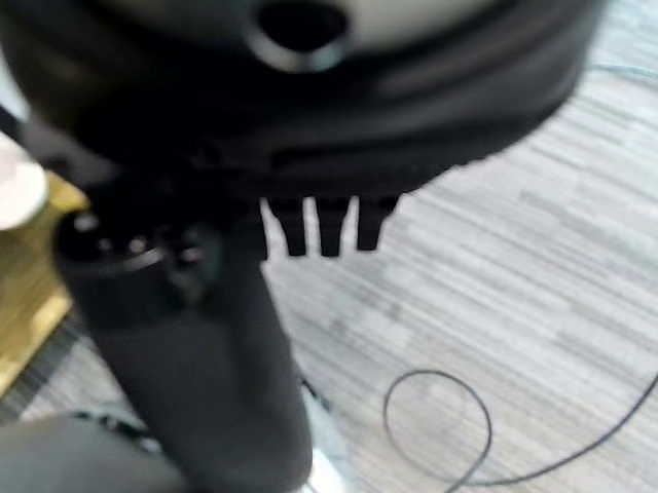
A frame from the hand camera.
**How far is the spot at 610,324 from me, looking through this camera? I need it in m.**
About 0.545m.

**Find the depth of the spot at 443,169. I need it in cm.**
5.9cm or so.

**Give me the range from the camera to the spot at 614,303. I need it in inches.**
Its depth is about 21.8in.

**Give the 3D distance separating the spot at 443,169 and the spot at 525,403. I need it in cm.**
It's about 60.9cm.

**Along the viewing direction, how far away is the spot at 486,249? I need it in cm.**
It's 59.9cm away.

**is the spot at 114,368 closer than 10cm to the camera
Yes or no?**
yes

